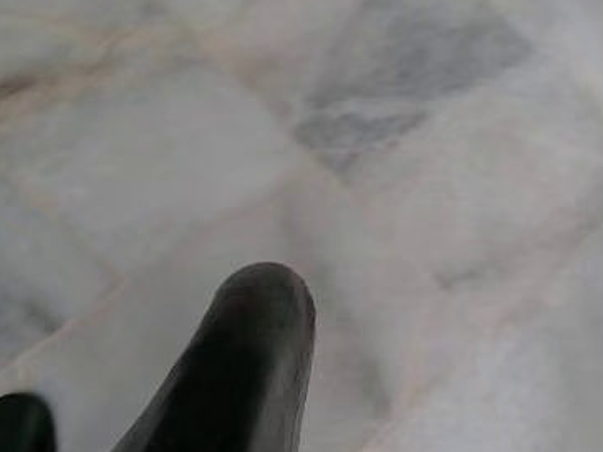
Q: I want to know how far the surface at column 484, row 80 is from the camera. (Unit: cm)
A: 70.4
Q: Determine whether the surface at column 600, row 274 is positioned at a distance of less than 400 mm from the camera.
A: nope
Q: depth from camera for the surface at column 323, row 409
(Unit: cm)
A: 64.4
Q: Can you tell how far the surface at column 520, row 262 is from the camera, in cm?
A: 66.0
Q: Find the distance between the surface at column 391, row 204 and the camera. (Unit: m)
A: 0.683
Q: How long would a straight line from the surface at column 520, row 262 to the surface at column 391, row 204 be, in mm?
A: 143
